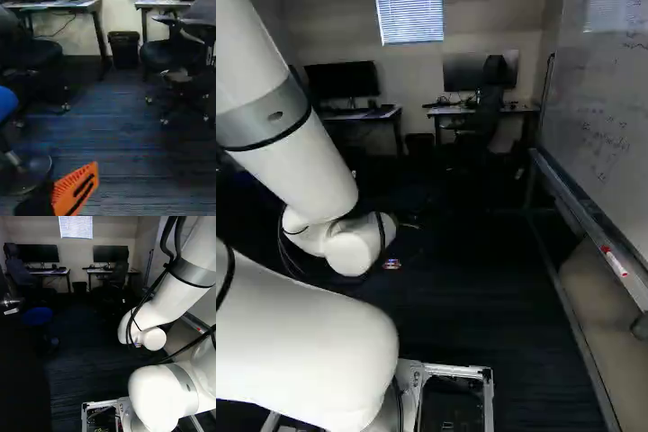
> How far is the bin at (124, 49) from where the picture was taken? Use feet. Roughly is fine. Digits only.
8
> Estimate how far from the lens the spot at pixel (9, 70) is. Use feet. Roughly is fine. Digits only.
5
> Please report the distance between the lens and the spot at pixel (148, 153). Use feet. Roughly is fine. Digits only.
4
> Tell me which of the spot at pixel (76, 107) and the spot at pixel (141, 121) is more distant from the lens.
spot at pixel (76, 107)
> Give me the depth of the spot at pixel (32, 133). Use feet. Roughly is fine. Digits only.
5
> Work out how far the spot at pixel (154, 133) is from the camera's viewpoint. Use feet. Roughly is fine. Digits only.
5
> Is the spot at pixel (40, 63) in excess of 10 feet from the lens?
nope
